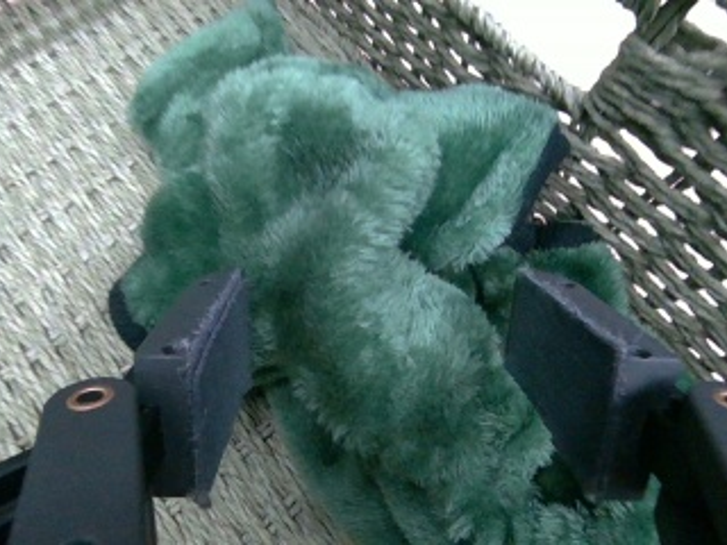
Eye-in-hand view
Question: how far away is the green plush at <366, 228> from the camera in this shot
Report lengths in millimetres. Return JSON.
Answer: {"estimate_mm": 115}

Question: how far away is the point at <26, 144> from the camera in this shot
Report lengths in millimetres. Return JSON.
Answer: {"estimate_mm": 211}

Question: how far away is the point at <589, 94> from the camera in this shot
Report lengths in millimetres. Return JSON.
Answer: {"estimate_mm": 137}

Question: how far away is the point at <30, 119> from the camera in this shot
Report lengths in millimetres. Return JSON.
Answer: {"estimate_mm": 214}

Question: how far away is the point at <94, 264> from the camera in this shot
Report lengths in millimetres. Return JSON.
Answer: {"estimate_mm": 194}

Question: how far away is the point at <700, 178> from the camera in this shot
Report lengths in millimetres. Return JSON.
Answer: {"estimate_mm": 130}

